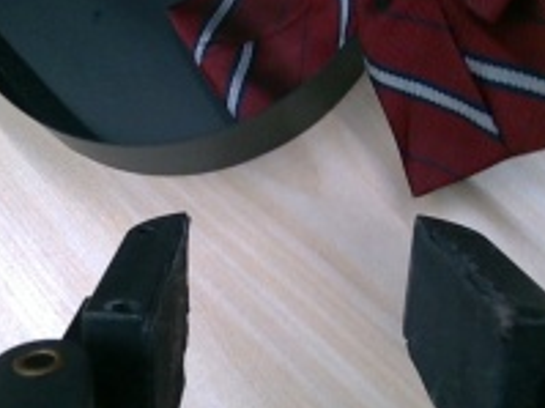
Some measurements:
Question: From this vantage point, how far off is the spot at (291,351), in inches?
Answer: 7.3 in

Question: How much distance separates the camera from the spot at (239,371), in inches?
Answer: 7.3 in

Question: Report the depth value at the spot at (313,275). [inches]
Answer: 7.5 in

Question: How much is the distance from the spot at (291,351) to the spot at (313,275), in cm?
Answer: 2.5 cm

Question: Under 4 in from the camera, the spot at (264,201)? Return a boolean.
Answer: False

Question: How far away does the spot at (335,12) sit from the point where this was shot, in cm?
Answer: 19.4 cm

